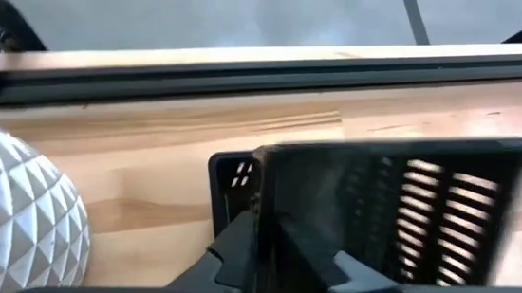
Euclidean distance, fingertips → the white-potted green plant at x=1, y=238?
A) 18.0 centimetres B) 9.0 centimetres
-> B) 9.0 centimetres
